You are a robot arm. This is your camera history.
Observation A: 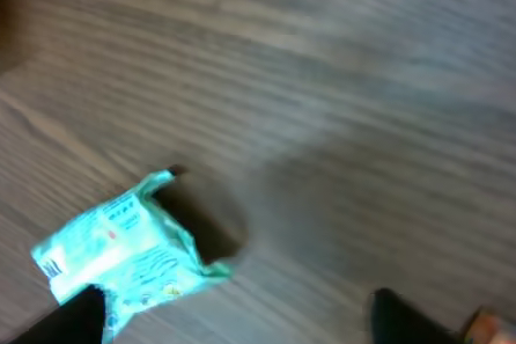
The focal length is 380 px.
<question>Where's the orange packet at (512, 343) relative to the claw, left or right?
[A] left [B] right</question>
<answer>[B] right</answer>
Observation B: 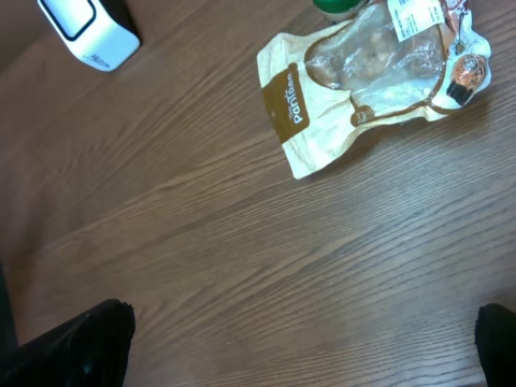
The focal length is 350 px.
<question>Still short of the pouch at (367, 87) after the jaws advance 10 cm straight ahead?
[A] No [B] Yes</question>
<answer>[B] Yes</answer>
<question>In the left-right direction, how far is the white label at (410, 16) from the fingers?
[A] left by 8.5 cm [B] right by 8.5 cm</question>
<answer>[B] right by 8.5 cm</answer>
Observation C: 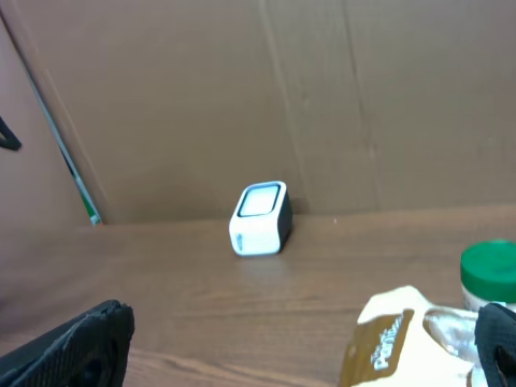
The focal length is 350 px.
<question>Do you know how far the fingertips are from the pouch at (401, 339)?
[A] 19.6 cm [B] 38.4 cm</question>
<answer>[A] 19.6 cm</answer>
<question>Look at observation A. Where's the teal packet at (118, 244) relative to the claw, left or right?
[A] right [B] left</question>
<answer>[B] left</answer>
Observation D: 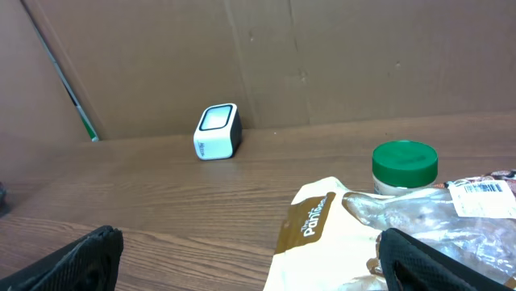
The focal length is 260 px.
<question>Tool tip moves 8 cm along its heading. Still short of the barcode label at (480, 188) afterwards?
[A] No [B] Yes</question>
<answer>[B] Yes</answer>
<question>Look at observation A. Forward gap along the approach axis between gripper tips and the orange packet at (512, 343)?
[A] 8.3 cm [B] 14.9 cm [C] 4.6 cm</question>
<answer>[C] 4.6 cm</answer>
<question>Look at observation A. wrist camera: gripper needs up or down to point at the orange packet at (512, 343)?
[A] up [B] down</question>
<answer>[B] down</answer>
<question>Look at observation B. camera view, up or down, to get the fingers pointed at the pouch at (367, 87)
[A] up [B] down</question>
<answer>[A] up</answer>
